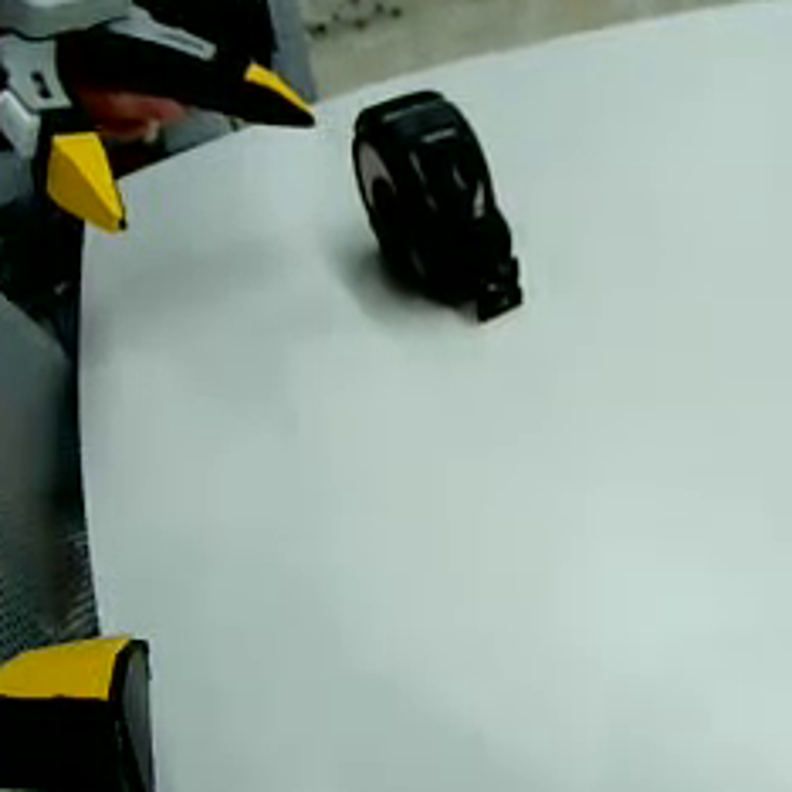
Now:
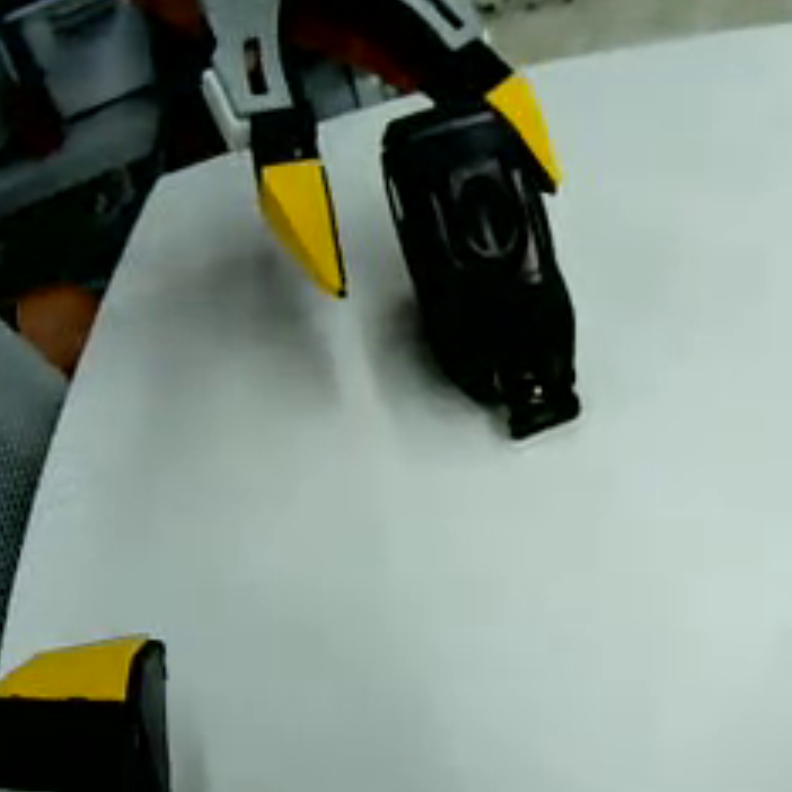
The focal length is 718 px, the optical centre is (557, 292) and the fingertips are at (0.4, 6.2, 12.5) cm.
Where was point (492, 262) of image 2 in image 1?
[462, 196]
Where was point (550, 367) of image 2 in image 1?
[497, 278]
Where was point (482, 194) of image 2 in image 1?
[449, 151]
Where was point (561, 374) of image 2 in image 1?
[505, 283]
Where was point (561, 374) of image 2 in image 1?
[505, 283]
